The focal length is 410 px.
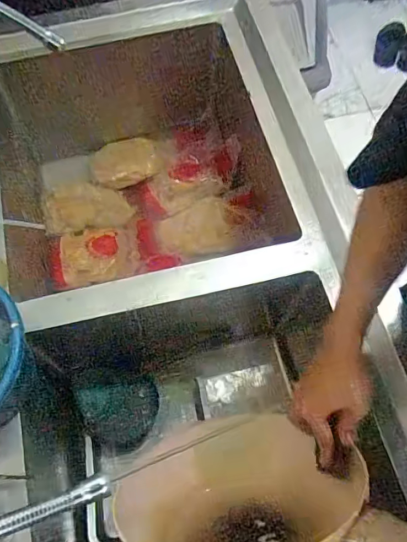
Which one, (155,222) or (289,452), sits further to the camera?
(155,222)

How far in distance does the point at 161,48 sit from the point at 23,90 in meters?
0.29

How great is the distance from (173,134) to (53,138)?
0.28 meters

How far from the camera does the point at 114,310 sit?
22.77 inches

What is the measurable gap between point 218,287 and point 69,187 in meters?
0.53

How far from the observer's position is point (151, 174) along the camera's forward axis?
972mm

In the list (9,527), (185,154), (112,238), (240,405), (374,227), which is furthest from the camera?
(185,154)

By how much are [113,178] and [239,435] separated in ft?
2.10

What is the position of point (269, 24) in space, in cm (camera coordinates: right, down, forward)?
(16.1, -61.4, 113.1)

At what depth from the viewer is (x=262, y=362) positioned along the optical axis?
33.75 inches

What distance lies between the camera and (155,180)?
0.97 meters

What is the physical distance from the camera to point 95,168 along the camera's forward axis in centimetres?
98.4

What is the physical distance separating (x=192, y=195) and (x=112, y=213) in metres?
0.19

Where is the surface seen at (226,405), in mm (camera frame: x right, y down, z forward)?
(45, 270, 804)

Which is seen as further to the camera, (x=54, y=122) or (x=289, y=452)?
(x=54, y=122)

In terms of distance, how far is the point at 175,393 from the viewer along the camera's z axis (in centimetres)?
79.7

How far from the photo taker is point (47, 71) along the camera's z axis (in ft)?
2.72

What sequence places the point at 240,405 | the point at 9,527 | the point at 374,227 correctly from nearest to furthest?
the point at 9,527 < the point at 374,227 < the point at 240,405

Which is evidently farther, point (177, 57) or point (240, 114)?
point (240, 114)

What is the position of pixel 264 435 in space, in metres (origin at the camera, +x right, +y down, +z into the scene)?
(0.092, 0.252, 0.613)

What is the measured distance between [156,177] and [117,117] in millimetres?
166

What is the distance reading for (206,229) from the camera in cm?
92.7

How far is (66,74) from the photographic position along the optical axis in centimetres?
85.0
